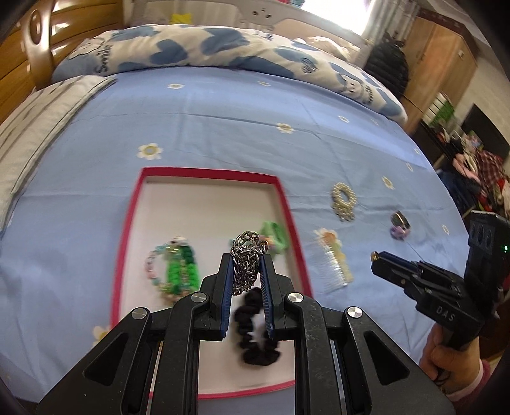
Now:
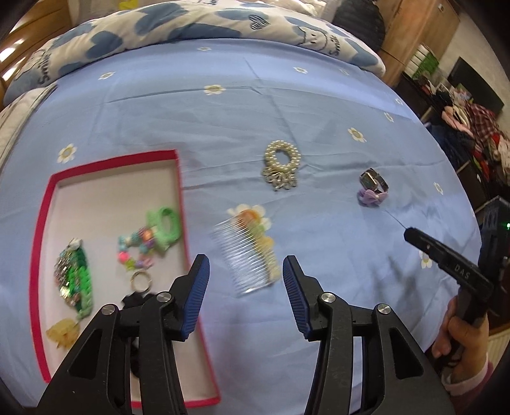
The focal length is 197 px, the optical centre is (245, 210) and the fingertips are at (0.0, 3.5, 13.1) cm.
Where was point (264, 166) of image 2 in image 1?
[333, 201]
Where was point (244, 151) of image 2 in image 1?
[317, 187]
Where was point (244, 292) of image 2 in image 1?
[330, 290]
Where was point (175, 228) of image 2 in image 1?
[283, 239]
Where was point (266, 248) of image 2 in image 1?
[342, 260]
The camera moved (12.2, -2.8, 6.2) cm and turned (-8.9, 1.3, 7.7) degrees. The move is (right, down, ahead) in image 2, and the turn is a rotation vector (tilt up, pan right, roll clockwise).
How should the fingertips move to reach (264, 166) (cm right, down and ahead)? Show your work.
In image 1: (333, 201)
Lens distortion: too large to triangulate
Depth by eye: about 28.0 cm
Right of the camera = (x - centre x) * depth / focal length = (264 - 245) * 28.0 / 197 = 2.7 cm
Down from the camera = (y - centre y) * depth / focal length = (166 - 210) * 28.0 / 197 = -6.3 cm
Offset = (right, down, depth) - fingertips = (2.7, -6.3, 28.0) - (0.0, 3.5, 13.1) = (2.7, -9.8, 14.9) cm
If I closed now, would that point be between the fingertips? no
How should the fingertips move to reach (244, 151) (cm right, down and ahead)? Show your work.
In image 1: (317, 187)
Lens distortion: too large to triangulate
Depth by eye: about 28.7 cm
Right of the camera: about -0.3 cm
Down from the camera: about -8.9 cm
Offset = (right, down, depth) - fingertips = (-0.3, -8.9, 28.7) - (0.0, 3.5, 13.1) = (-0.3, -12.4, 15.6) cm
If I closed now, would that point be between the fingertips? no
